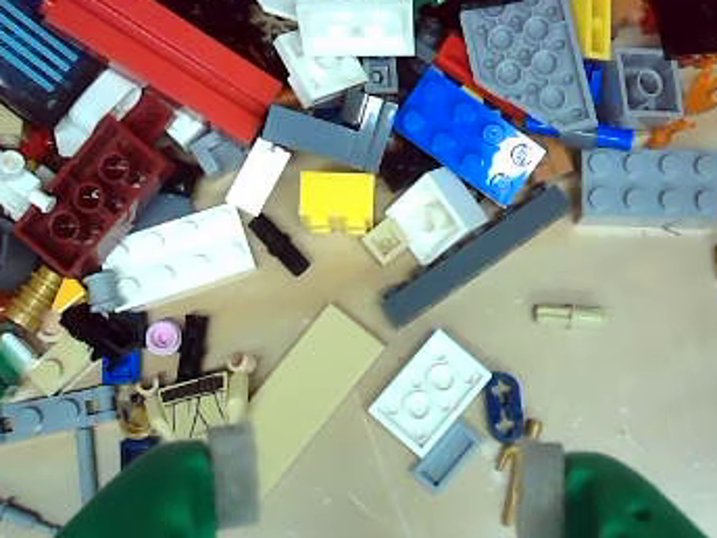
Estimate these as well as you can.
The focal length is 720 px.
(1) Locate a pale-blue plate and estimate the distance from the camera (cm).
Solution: (447, 457), 24.8 cm
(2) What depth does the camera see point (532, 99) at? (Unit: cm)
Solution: roughly 22.7 cm
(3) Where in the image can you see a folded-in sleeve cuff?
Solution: not in view
